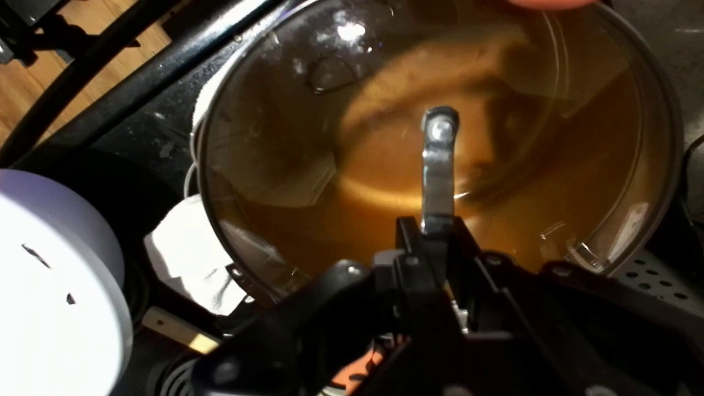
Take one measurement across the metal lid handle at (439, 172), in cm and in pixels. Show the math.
True size ≈ 1.2 cm
Edge pixels: (422, 171), (453, 173)
Apparent size = √((453 − 422)² + (173 − 171)²) = 31 px
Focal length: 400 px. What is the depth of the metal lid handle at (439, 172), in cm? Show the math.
Depth = focal length × true size / apparent size = 400 × 1.2 / 31 = 15.5 cm
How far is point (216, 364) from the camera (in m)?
0.09
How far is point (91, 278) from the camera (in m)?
0.32
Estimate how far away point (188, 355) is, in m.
0.51
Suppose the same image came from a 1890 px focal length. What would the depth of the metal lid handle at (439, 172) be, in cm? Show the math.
Depth = focal length × true size / apparent size = 1890 × 1.2 / 31 = 73.2 cm
